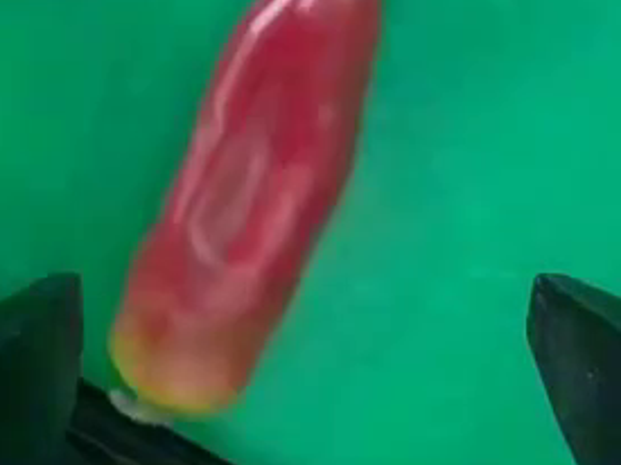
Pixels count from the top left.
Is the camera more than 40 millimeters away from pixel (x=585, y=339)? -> Yes.
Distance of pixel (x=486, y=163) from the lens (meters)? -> 0.190
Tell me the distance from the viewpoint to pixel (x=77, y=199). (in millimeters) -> 201
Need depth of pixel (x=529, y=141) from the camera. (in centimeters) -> 18.7
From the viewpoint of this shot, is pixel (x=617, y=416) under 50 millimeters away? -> No.
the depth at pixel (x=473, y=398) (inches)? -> 8.8
